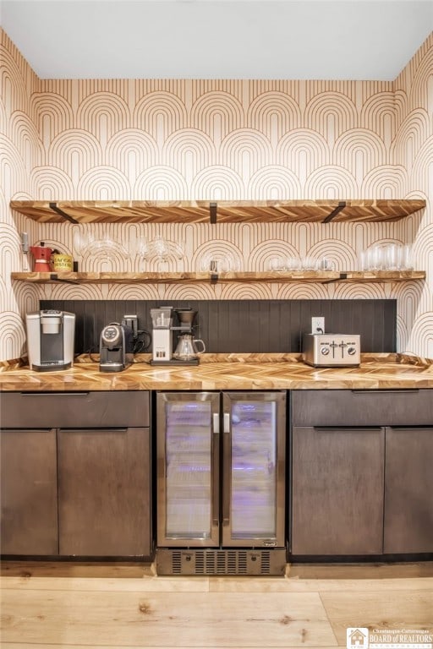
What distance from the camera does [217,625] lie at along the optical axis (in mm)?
1523

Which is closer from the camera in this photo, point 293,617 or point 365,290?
point 293,617

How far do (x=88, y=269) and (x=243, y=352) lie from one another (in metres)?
1.21

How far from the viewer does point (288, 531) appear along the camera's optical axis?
1849 mm

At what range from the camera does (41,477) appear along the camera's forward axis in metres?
1.79

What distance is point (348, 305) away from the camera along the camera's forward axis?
2502 millimetres

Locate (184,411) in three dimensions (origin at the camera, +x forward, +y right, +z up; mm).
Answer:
(1819, -159, -433)

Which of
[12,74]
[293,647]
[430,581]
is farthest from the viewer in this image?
[12,74]

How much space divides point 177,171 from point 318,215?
3.27ft

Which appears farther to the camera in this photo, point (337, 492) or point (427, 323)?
point (427, 323)

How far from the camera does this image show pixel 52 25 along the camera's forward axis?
2.03 meters

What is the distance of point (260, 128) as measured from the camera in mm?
2492

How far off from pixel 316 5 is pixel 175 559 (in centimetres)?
294

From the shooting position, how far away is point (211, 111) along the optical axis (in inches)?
97.8

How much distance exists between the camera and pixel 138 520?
5.94 ft

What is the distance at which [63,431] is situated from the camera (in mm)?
1792

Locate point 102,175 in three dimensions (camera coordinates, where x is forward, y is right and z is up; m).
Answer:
(2.48, -0.78, 1.02)

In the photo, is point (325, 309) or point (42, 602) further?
point (325, 309)

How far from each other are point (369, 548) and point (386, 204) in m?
1.86

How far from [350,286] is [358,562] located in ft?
5.36

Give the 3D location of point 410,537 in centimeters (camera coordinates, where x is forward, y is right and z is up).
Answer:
(183, 97, -107)

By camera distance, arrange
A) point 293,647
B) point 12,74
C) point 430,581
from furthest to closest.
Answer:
point 12,74 → point 430,581 → point 293,647

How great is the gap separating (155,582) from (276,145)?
106 inches
